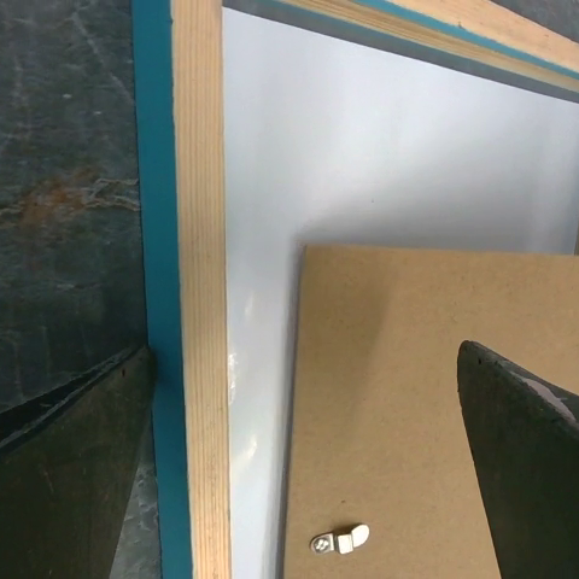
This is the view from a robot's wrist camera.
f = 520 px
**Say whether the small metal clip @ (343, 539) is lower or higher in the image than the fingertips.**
lower

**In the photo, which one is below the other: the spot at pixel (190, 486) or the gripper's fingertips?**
the spot at pixel (190, 486)

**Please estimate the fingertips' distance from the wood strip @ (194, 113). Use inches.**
roughly 2.9 in

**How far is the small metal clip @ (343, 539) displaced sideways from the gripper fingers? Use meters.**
right by 0.014 m

